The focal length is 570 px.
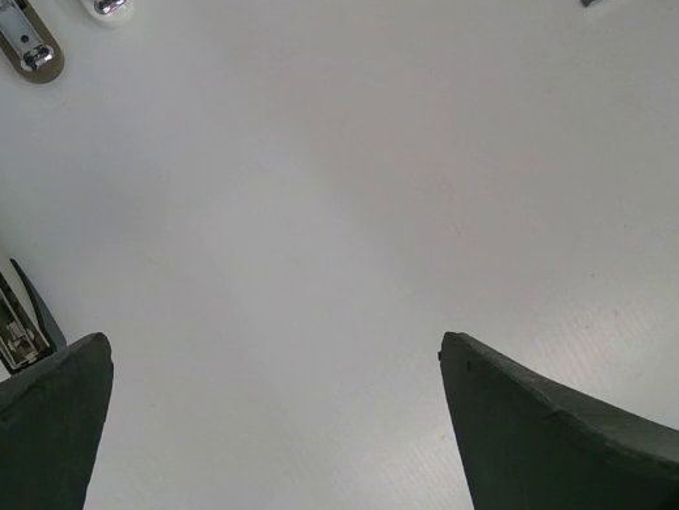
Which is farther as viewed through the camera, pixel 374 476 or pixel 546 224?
pixel 546 224

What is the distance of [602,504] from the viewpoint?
0.078 meters

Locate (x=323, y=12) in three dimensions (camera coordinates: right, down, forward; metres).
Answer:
(-0.011, -0.144, 0.342)

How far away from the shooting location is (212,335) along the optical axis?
1.034ft

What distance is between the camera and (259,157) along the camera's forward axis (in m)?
0.328

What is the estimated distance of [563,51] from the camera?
0.368 m

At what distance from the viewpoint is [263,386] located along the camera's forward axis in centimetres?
31.8

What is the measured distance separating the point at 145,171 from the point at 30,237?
74 mm

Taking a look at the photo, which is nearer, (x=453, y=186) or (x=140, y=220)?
(x=140, y=220)

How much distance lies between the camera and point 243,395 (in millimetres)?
315

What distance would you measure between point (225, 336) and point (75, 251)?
0.097 metres

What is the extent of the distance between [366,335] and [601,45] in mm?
234

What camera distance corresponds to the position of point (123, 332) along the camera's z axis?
30.6cm

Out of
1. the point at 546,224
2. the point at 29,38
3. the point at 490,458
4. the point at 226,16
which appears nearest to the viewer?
the point at 490,458

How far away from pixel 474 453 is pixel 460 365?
0.067 ft

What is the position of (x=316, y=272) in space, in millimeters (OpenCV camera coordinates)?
(-14, 11, 329)

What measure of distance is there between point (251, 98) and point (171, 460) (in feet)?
0.699

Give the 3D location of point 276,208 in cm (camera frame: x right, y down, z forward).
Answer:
(-3.7, -2.7, 32.8)

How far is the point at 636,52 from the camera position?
37.6cm

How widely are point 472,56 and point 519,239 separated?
0.115m

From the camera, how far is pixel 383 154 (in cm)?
34.2

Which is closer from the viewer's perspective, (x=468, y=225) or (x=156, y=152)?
(x=156, y=152)

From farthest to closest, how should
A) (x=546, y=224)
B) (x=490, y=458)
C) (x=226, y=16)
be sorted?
(x=546, y=224), (x=226, y=16), (x=490, y=458)
